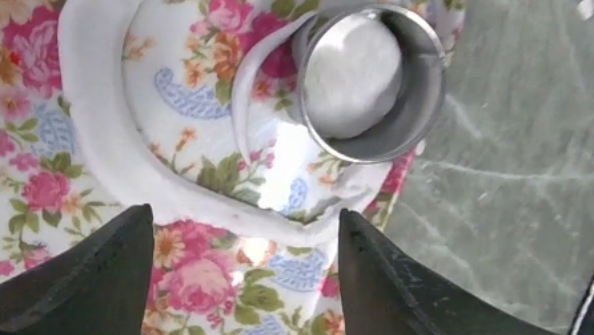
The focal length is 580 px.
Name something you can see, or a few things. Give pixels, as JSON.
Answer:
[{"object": "ring cutter", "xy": [372, 84]}]

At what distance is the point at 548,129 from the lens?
294 millimetres

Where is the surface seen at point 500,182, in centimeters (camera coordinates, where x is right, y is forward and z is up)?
(10.1, 29.3, -0.8)

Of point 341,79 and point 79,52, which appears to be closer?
point 79,52

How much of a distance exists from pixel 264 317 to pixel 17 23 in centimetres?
16.3

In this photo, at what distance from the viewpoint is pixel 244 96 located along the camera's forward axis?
0.235m

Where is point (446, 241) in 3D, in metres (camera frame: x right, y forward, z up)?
(0.075, 0.293, -0.037)

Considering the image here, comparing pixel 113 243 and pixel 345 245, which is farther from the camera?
pixel 345 245

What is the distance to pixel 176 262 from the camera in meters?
0.246

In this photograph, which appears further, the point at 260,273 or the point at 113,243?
the point at 260,273

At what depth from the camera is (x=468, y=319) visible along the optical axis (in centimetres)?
8.1

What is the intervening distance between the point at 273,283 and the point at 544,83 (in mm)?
163

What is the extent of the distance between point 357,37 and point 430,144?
70 millimetres

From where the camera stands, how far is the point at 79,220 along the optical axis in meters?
0.229

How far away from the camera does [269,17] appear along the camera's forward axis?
0.232 meters

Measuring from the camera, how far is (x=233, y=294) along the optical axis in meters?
0.259

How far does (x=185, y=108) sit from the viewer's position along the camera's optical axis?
0.758 feet

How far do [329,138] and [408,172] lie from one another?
0.059 metres
